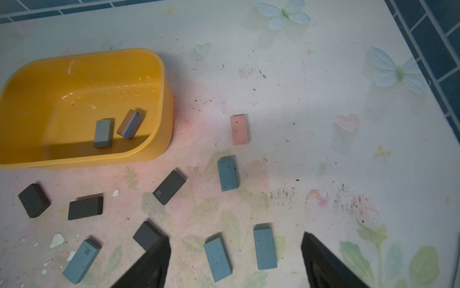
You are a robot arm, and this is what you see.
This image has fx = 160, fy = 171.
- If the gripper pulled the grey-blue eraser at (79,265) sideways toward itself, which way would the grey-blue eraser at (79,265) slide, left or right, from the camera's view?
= right
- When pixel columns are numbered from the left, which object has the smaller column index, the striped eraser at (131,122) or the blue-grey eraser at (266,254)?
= the striped eraser
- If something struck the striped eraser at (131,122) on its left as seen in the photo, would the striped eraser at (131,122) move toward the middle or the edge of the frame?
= the middle
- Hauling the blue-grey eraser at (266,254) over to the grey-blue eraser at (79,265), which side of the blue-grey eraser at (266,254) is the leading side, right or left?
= left
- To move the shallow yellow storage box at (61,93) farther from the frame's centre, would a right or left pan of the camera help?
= right
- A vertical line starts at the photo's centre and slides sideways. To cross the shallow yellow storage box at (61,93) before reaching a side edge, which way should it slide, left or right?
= left
